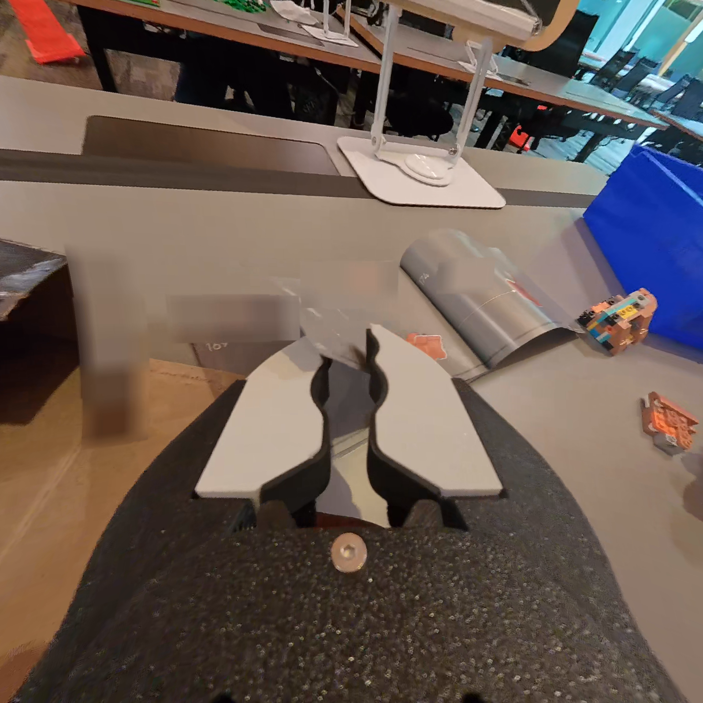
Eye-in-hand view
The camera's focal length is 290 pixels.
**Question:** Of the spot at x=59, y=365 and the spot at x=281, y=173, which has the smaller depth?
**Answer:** The spot at x=59, y=365.

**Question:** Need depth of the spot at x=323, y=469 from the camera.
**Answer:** 7.3 cm.

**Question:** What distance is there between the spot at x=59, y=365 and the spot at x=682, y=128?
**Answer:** 457.5 cm.

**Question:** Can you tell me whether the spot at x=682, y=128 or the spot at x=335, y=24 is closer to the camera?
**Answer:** The spot at x=335, y=24.

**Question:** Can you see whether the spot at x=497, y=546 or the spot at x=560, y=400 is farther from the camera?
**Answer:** The spot at x=560, y=400.

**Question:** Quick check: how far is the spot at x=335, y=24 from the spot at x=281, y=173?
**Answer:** 190.7 cm.

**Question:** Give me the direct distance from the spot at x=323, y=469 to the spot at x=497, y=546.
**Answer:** 3.9 cm.

